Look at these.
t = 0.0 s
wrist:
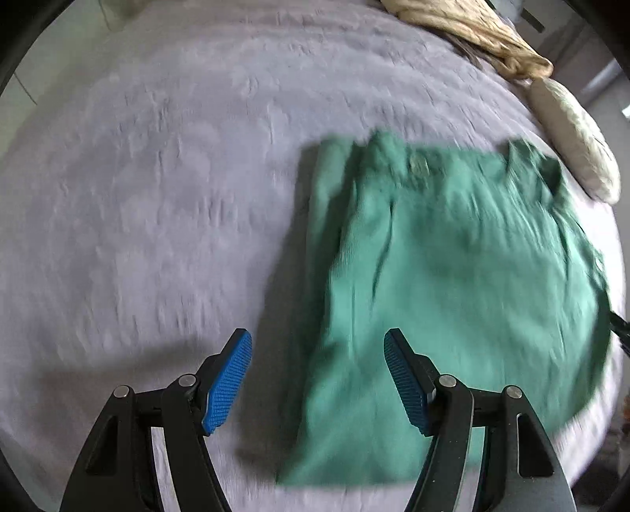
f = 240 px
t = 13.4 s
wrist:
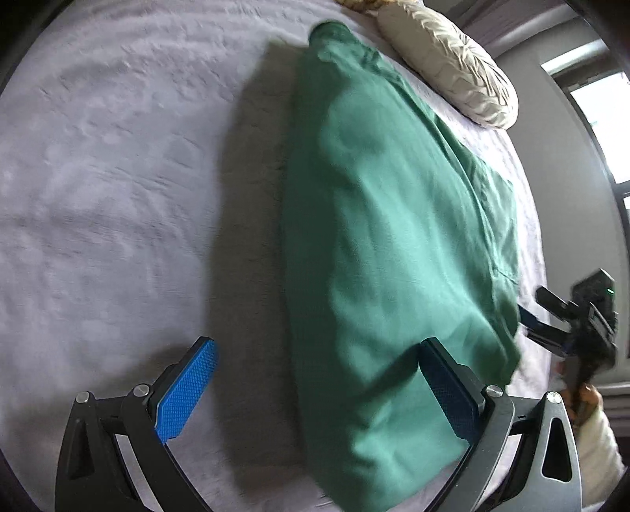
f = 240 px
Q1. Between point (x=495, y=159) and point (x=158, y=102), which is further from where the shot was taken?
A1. point (x=495, y=159)

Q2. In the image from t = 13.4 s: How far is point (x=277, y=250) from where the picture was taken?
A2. roughly 5.8 inches

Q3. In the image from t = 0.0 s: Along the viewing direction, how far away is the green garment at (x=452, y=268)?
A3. roughly 6.7 inches

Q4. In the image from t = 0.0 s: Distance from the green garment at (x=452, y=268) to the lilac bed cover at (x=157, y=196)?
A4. roughly 9.1 inches

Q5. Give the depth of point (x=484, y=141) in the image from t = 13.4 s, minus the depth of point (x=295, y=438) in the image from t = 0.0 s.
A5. 7.9 inches

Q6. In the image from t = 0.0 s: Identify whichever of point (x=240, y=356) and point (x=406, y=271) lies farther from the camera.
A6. point (x=406, y=271)

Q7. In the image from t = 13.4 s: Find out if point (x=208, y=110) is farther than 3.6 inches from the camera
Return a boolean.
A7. true

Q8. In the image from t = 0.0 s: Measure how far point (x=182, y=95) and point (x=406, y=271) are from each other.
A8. roughly 10.2 inches

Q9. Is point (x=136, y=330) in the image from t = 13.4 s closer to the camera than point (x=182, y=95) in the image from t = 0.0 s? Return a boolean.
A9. true

